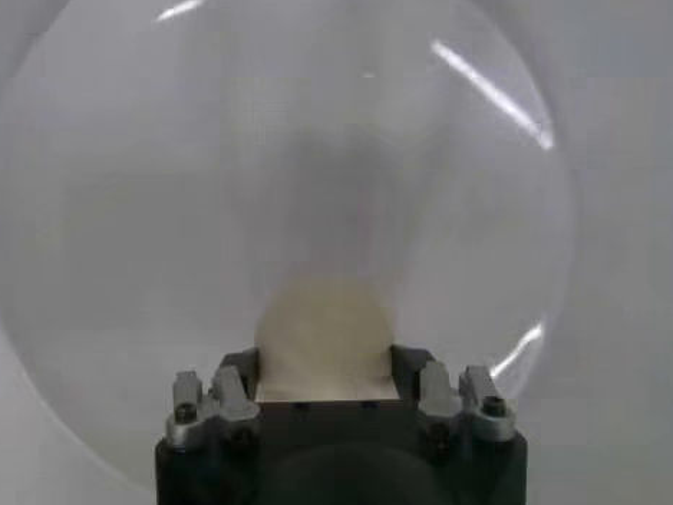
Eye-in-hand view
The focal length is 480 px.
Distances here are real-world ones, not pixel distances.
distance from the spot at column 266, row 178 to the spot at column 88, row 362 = 14.2 centimeters
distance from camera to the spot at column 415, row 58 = 28.1 centimeters
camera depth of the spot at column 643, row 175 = 31.1 centimeters
